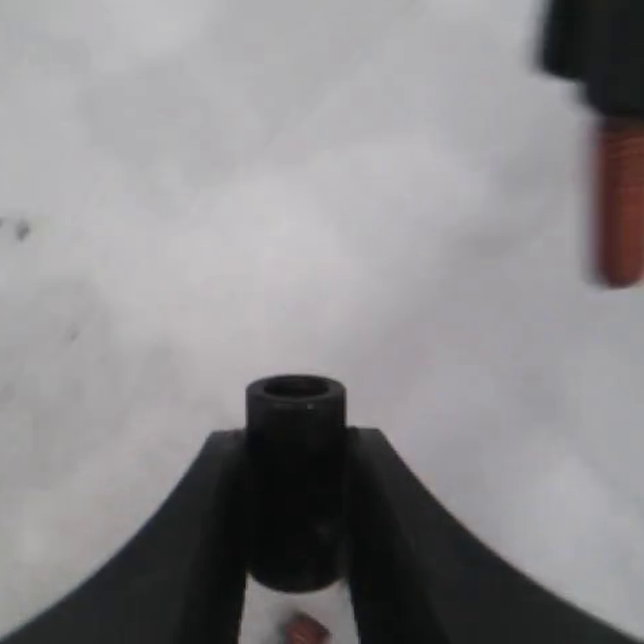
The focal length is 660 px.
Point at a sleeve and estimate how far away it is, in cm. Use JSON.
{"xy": [298, 499], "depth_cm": 10.8}
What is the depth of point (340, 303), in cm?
34.9
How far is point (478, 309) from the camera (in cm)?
38.8
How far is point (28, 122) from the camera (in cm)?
30.8
